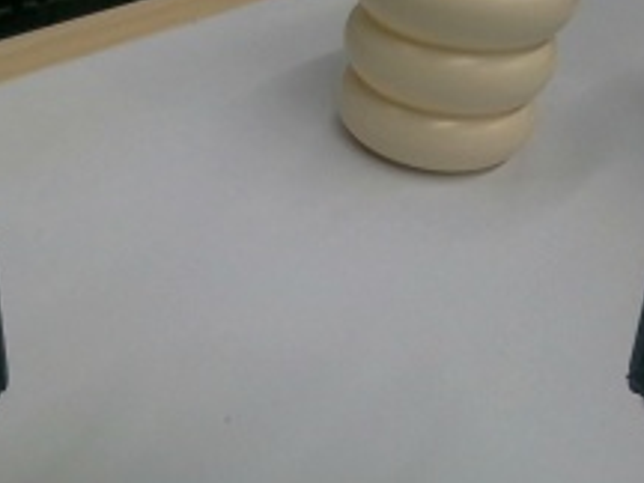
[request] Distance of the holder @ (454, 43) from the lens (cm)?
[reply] The depth is 28.1 cm.
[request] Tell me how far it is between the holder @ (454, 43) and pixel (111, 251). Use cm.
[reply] approx 17.1 cm
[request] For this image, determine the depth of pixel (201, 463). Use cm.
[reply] It's about 20.1 cm away.
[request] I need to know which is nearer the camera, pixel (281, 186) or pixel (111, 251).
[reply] Should be pixel (111, 251).
